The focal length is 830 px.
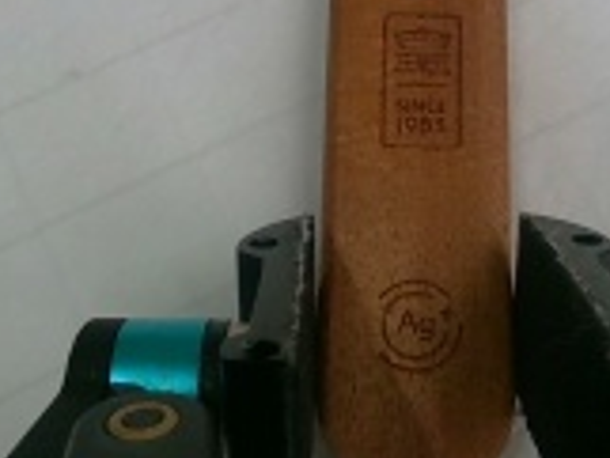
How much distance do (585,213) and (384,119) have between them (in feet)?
0.124

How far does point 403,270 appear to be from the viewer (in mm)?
91

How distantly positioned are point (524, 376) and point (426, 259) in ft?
0.054

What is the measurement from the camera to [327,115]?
0.098m

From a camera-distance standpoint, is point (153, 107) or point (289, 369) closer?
point (289, 369)

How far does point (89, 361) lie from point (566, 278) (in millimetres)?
45

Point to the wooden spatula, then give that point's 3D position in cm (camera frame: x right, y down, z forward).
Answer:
[422,274], at (1.3, 0.5, 9.0)

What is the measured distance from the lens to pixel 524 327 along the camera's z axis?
88 mm

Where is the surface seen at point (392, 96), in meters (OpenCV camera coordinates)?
(0.010, -0.015, 0.097)

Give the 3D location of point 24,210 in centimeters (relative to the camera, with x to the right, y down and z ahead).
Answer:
(-4.0, -0.3, 12.0)

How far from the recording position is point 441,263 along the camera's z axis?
0.297 ft

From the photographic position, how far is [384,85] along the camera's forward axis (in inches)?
3.83

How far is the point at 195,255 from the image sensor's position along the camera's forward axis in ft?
0.383

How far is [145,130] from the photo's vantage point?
4.82 inches

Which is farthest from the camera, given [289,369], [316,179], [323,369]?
[316,179]

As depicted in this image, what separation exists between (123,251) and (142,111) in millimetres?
22

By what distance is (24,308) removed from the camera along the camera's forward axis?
0.379 ft

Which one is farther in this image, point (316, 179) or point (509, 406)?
point (316, 179)
